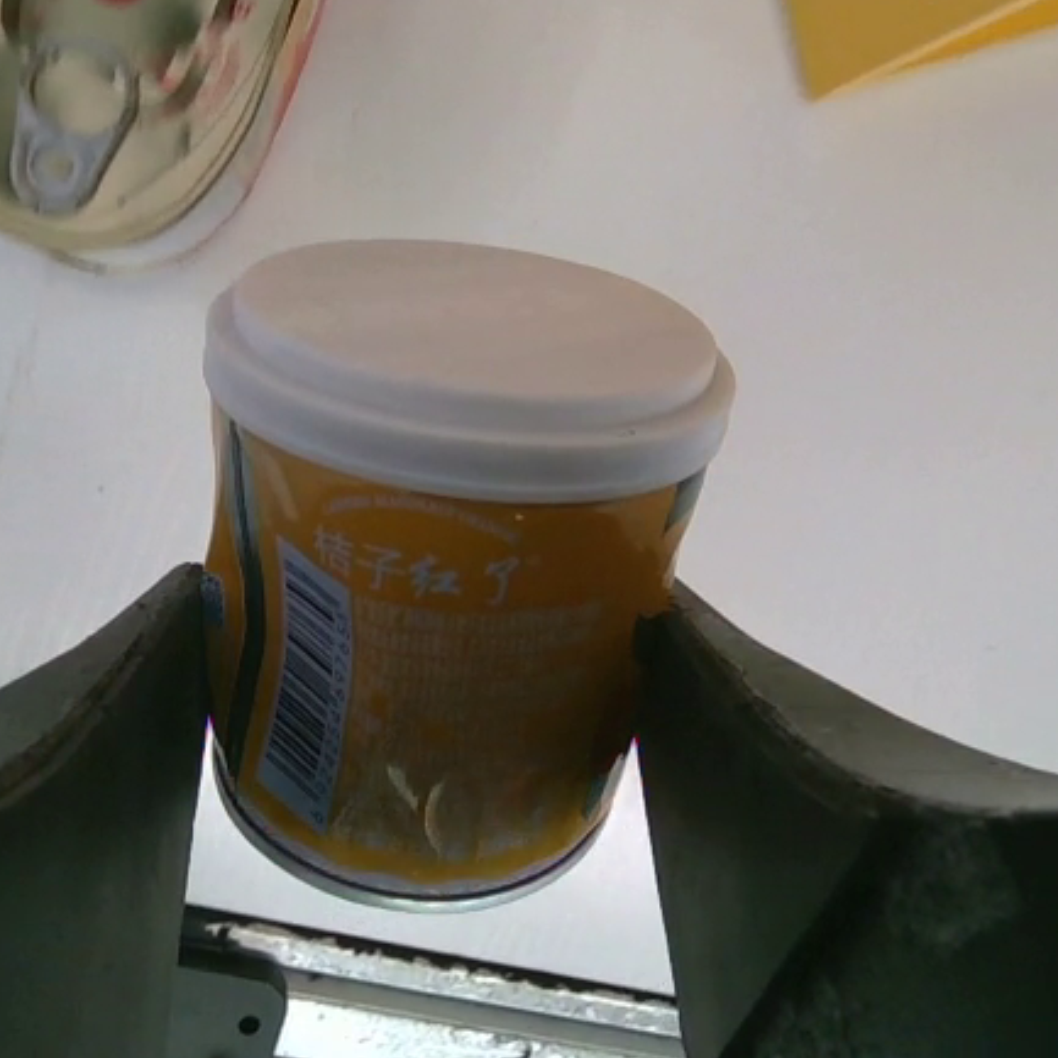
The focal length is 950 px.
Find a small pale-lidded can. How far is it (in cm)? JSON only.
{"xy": [470, 436], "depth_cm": 9.5}
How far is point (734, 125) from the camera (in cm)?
28.7
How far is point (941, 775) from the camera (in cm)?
7.0
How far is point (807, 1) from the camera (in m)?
0.272
